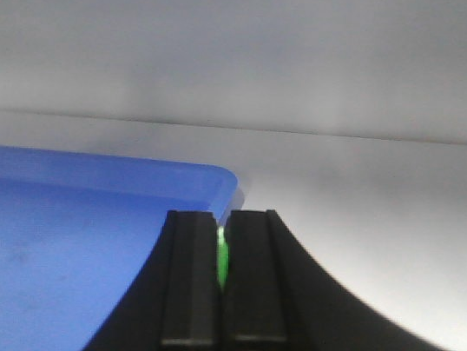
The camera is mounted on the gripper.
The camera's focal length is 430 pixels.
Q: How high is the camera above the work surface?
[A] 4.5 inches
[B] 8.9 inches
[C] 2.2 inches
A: B
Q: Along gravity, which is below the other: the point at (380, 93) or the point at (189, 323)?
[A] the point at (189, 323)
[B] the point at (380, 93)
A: B
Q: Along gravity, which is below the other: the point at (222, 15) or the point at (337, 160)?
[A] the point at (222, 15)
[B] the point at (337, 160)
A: B
